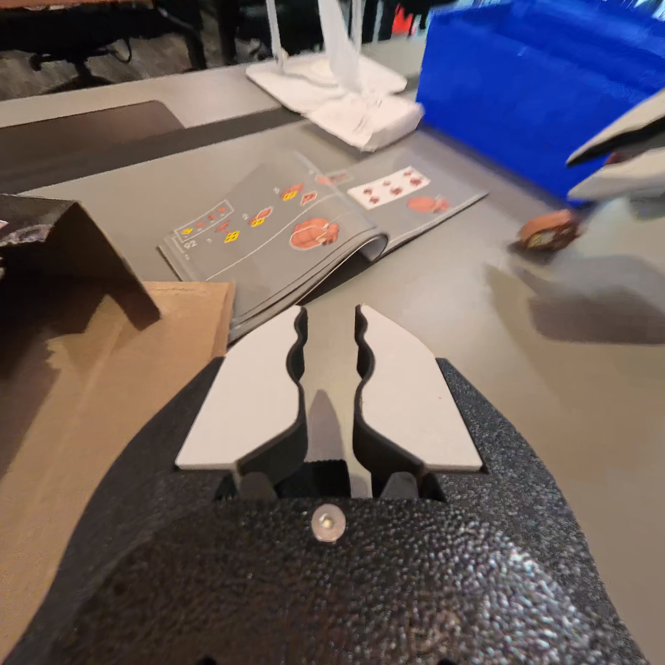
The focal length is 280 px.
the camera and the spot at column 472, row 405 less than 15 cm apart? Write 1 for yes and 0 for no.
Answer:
1
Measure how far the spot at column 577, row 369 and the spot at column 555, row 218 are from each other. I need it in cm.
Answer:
about 14.6 cm
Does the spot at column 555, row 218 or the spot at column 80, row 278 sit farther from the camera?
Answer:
the spot at column 555, row 218
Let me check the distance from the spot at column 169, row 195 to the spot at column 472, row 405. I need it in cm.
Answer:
about 33.1 cm
